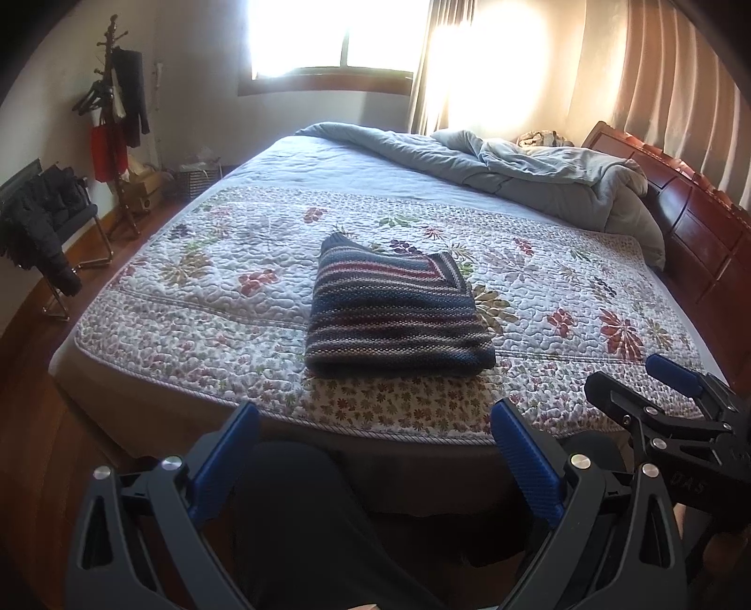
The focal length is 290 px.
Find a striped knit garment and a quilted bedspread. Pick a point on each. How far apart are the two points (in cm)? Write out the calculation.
Striped knit garment: pixel (387, 314), depth ≈ 38.1 cm
Quilted bedspread: pixel (207, 312), depth ≈ 41.2 cm
Gap across the image ≈ 28.8 cm
Depth gap = 41.2 - 38.1 = 3.1 cm
Straight-line distance = √(gap across the image² + depth gap²) = √(28.8² + 3.1²) = 29.0 cm
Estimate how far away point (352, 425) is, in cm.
32.5
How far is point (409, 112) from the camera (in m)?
1.637
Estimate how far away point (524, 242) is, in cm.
70.2
